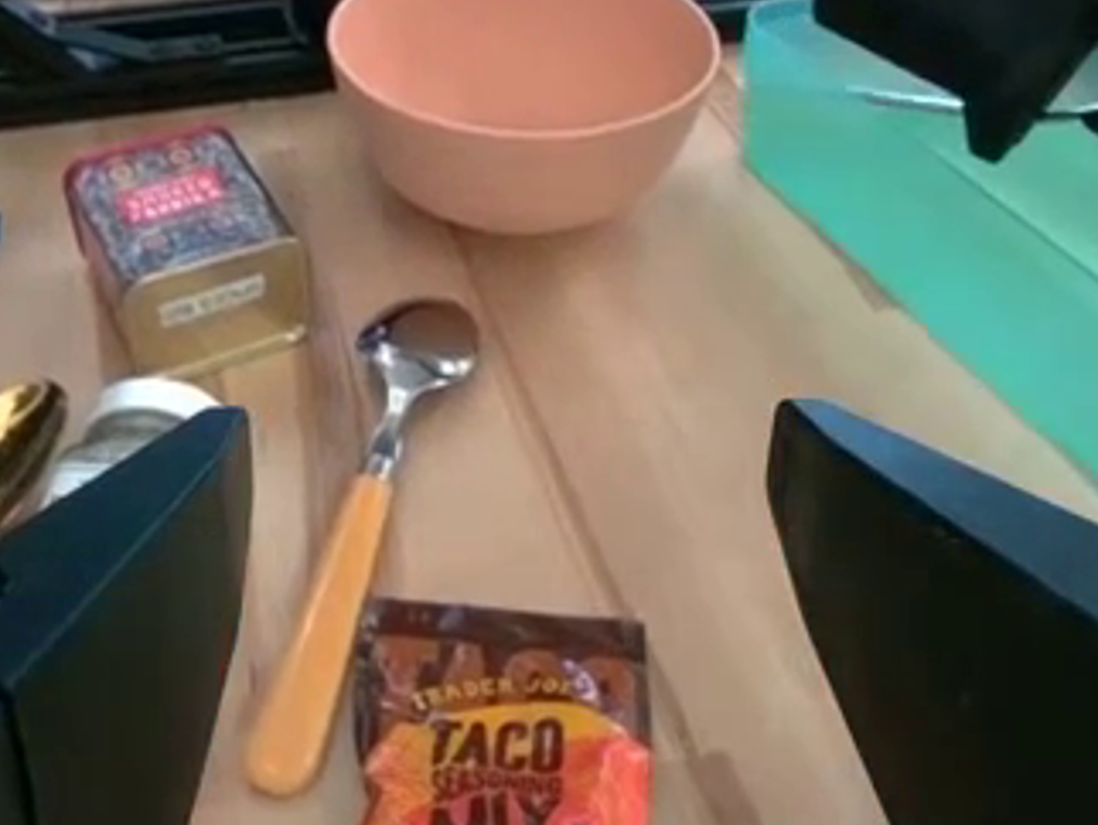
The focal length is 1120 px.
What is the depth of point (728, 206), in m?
0.467
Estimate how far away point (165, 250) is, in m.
0.369
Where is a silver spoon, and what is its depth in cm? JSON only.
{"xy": [417, 339], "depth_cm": 39.2}
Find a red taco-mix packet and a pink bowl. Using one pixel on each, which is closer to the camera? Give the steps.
Red taco-mix packet: pixel (499, 693), depth ≈ 29.1 cm
Pink bowl: pixel (523, 59), depth ≈ 49.0 cm
Depths: 29.1 < 49.0
Answer: red taco-mix packet
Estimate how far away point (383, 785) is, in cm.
26.7
